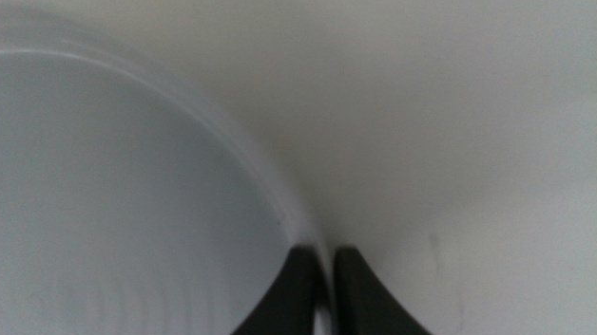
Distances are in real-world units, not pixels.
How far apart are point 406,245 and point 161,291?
7.0cm

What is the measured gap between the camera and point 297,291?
3.57 inches

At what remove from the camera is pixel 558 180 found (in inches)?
4.10

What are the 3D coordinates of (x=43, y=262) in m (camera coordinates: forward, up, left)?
(0.126, -0.028, 0.075)

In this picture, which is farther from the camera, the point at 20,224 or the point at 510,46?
the point at 20,224

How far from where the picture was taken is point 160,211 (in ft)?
0.387

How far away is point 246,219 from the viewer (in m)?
0.115

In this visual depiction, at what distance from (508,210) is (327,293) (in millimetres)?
50

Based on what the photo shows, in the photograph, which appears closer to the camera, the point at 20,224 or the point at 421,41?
the point at 421,41

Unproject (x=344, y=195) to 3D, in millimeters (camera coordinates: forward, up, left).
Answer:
(111, -7, -12)

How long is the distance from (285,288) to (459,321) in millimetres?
52

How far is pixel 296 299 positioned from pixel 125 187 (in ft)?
0.198

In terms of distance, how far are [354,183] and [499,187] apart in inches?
1.39

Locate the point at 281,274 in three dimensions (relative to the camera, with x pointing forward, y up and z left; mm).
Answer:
(99, -25, 4)

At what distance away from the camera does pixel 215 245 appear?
0.387 feet

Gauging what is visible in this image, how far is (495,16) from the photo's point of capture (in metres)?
0.100

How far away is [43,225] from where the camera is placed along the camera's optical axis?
124 millimetres

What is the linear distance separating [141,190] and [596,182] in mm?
115

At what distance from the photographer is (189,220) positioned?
0.117m

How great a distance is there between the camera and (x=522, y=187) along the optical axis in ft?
0.346
